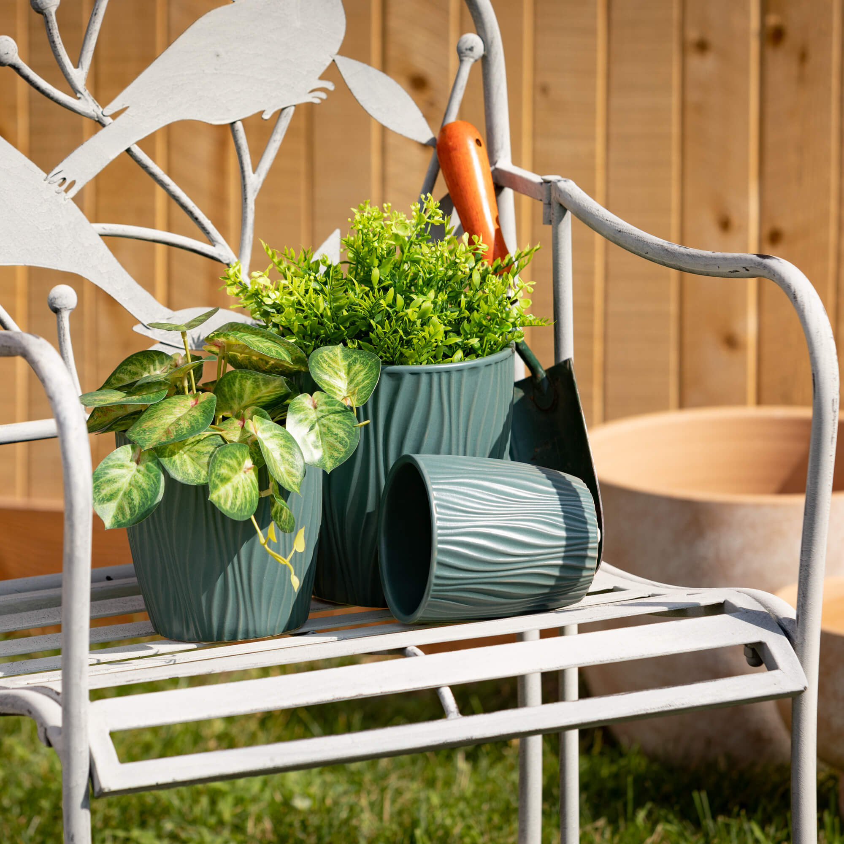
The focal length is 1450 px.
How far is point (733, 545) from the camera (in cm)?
137.4
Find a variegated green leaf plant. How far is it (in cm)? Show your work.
Pixel: (226, 424)
Edges: (94, 470), (370, 394)
Apparent size = sqrt((370 - 94)^2 + (470 - 394)^2) = 286 px
True size ≈ 17.5 cm
Distance from the camera = focal length * true size / apparent size = 1450 * 17.5 / 286 = 88.7 cm
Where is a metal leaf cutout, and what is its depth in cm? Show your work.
Pixel: (385, 99)
Edges: (335, 55), (434, 143)
Apparent size = sqrt((434 - 335)^2 + (143 - 55)^2) = 132 px
True size ≈ 10.9 cm
Distance from the camera = focal length * true size / apparent size = 1450 * 10.9 / 132 = 119.7 cm
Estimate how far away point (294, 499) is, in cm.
89.7
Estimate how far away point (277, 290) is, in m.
0.98
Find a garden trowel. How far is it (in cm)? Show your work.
Pixel: (544, 387)
Edges: (450, 124), (598, 563)
Apparent size = sqrt((598 - 450)^2 + (563 - 124)^2) = 463 px
True size ≈ 33.5 cm
Distance from the camera = focal length * true size / apparent size = 1450 * 33.5 / 463 = 104.9 cm
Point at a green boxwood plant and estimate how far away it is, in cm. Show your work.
Pixel: (393, 291)
Edges: (226, 286), (530, 291)
Apparent size = sqrt((530 - 226)^2 + (291 - 286)^2) = 304 px
True size ≈ 20.3 cm
Distance from the camera = focal length * true size / apparent size = 1450 * 20.3 / 304 = 96.8 cm
